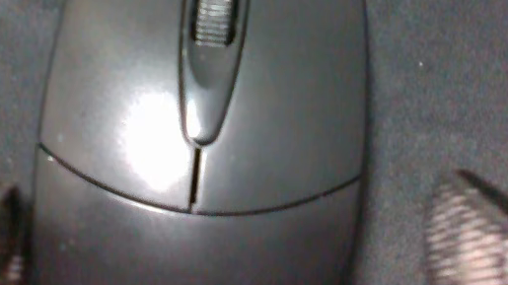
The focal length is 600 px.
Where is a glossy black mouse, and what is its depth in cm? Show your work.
Location: (200, 152)
Edge pixels: (46, 98), (364, 109)
Size in pixels = √((364 − 46)² + (109 − 98)²) = 318 px
Real size ≈ 5.8 cm
Depth = focal length × real size / size in pixels = 600 × 5.8 / 318 = 10.9 cm
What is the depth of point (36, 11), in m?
0.143
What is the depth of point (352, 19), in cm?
11.8
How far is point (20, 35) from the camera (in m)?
0.143
